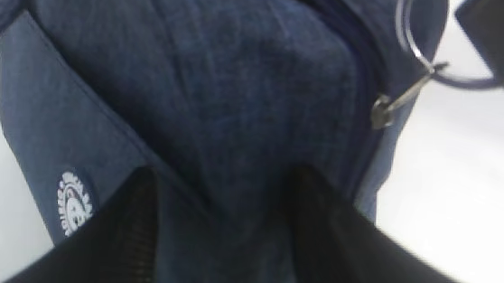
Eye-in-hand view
- the small white round logo side relative to gripper (left/right): left
- tool-frame move to the bag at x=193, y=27: left 1 cm, up 5 cm and forward 1 cm
- the small white round logo depth from viewpoint: 18 cm
